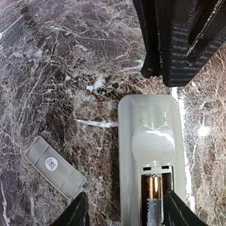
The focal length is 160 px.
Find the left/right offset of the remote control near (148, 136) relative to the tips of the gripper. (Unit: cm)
1.4 cm to the right.
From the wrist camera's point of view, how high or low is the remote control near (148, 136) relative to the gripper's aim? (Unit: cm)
2.9 cm up.
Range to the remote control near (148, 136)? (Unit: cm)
10.8 cm.
